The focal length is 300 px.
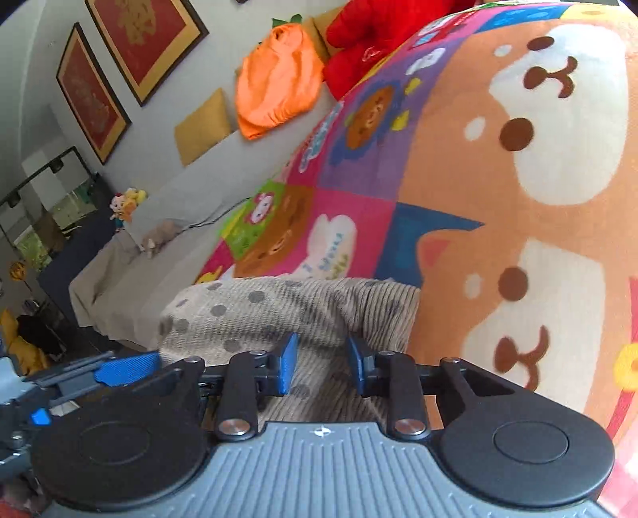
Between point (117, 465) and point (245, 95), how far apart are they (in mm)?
1123

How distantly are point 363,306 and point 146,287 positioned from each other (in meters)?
1.134

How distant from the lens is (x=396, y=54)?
0.987ft

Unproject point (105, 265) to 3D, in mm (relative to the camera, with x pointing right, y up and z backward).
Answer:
(-1566, 33, -1712)

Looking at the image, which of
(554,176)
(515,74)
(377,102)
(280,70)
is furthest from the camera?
(280,70)

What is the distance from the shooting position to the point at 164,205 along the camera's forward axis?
149.9 cm

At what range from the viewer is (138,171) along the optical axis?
1726mm

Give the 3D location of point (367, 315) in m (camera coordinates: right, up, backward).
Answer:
(0.019, -0.020, -0.131)

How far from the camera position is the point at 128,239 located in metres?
1.864

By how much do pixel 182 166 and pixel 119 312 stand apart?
3.008 ft

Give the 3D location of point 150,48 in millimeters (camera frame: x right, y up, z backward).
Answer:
(-920, 1169, -1036)

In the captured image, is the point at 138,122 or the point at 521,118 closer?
the point at 521,118

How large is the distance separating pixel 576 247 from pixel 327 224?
10.03 inches

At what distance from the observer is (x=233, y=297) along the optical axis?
0.455 feet

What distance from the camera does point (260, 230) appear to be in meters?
0.562

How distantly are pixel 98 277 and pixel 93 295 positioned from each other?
0.142 m

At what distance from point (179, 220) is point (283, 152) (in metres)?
0.841

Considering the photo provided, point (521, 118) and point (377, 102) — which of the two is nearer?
point (521, 118)

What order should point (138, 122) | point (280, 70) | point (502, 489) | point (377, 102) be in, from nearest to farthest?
point (502, 489) → point (377, 102) → point (280, 70) → point (138, 122)

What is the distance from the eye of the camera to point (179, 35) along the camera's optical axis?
37.67 inches

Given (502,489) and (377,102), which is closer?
(502,489)

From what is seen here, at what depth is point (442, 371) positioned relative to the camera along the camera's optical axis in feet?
0.287

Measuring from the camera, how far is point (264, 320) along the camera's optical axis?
132 mm
